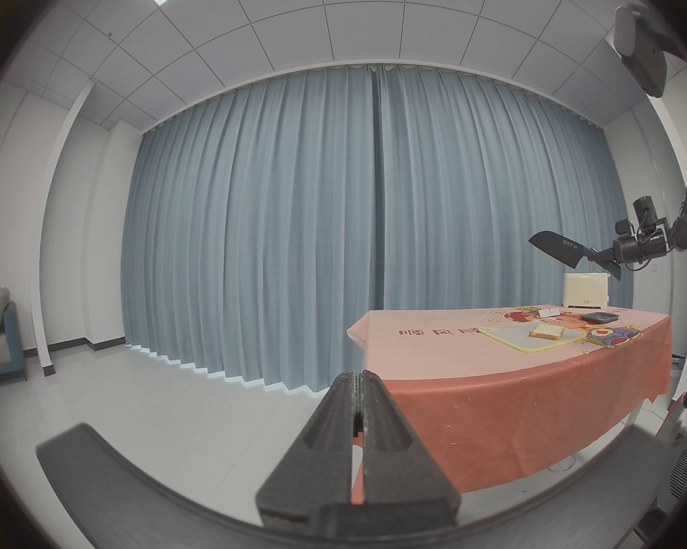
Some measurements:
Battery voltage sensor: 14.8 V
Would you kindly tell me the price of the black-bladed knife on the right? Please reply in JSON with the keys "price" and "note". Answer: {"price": null, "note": "I'm sorry, the price can't be told from a photo."}
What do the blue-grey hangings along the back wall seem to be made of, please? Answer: They seem to be made of pleated fabric.
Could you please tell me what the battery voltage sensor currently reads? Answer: 14.8 V
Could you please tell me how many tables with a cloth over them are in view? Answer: Just one.
Quick one: depth of the point at [507, 366]? Report lengths in m. Answer: 0.25 m
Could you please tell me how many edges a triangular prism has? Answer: Nine edges.
